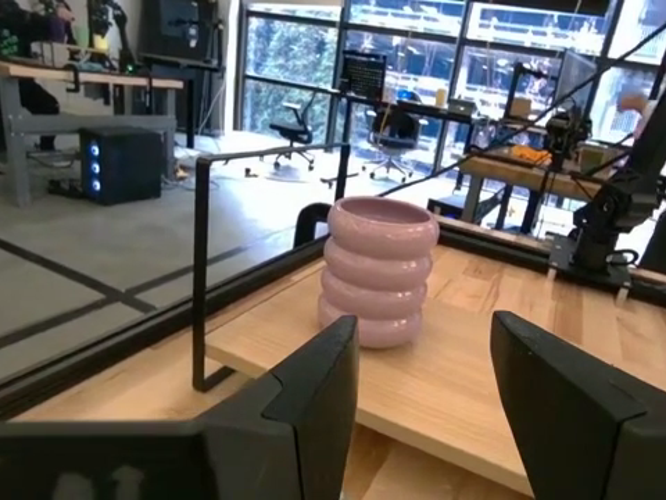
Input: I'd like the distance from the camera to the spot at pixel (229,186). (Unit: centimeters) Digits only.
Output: 361.9
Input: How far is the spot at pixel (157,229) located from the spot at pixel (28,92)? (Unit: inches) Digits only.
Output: 40.4
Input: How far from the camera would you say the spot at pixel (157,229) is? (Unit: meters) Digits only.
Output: 2.721
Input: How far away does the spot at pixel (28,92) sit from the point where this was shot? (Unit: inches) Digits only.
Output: 106.3
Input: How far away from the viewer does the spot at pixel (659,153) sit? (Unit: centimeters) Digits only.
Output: 58.4
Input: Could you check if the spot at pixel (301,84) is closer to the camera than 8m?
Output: Yes.
